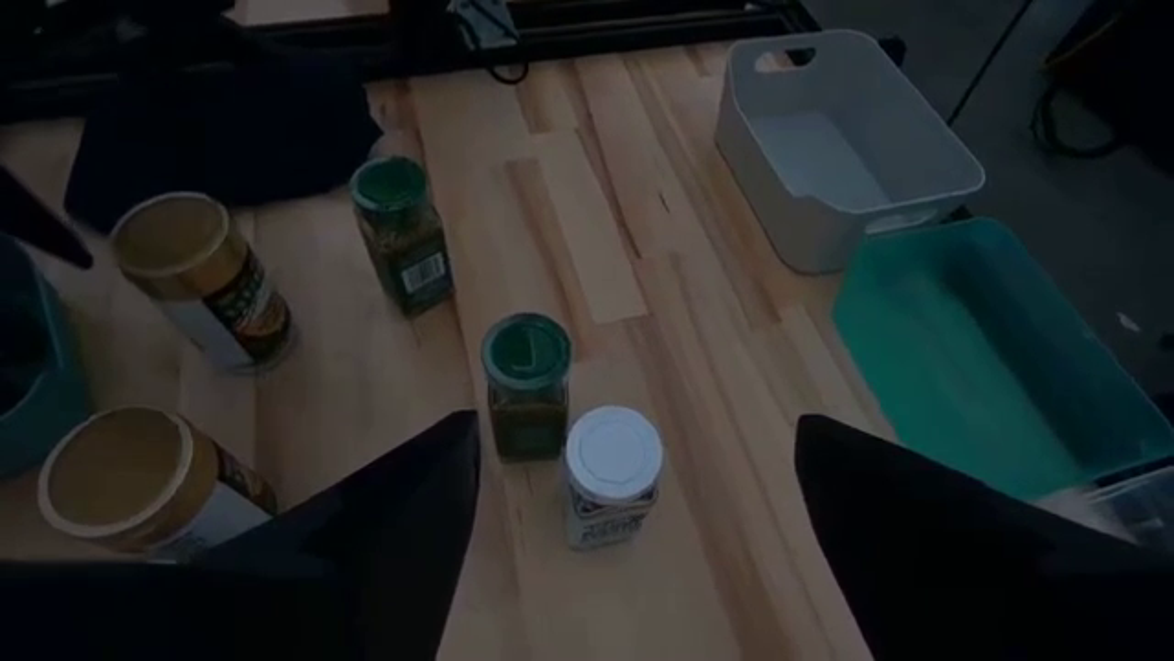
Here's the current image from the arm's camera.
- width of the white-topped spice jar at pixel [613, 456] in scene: 4.1 centimetres
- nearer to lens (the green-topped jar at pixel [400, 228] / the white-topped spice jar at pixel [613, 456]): the white-topped spice jar
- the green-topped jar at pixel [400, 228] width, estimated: 4.5 centimetres
